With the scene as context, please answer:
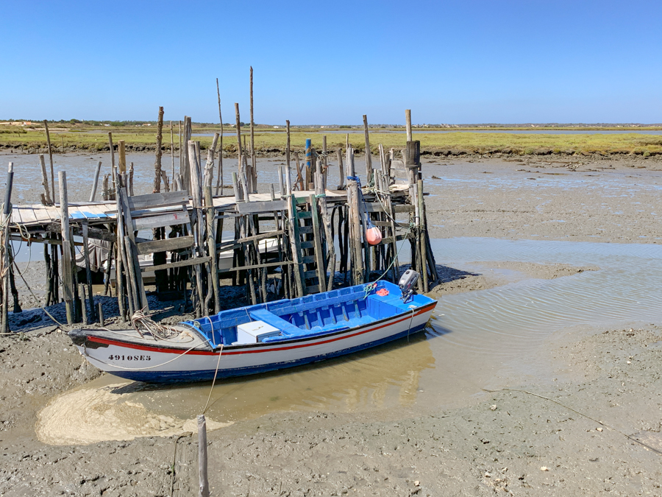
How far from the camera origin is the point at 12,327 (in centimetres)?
1149

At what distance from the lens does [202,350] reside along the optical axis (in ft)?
31.0

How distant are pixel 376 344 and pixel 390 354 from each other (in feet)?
1.23

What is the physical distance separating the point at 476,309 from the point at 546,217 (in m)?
13.2

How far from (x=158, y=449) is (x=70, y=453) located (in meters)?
1.21

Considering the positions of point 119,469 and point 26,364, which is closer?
point 119,469

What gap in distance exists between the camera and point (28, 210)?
41.0ft

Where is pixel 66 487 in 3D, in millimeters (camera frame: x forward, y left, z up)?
(6848, 3392, -3057)

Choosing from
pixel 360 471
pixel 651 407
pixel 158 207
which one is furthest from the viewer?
pixel 158 207

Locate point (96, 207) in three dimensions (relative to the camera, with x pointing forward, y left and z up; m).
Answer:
(13.01, 5.71, 1.00)

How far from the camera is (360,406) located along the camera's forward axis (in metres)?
9.28

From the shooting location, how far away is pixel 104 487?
6.83 m

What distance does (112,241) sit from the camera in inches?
465

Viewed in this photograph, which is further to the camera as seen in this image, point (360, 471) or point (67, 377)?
point (67, 377)

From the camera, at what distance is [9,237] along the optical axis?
10.7m

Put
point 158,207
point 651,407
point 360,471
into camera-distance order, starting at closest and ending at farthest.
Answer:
point 360,471 → point 651,407 → point 158,207

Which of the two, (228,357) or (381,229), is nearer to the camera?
(228,357)

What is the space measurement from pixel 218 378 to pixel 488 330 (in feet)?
21.0

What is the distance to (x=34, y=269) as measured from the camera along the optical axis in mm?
16125

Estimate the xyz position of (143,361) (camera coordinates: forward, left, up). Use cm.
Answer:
(927, 325, -196)

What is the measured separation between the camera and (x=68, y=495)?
670 centimetres

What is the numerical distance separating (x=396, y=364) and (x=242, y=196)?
5.69 metres

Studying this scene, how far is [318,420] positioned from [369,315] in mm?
4686
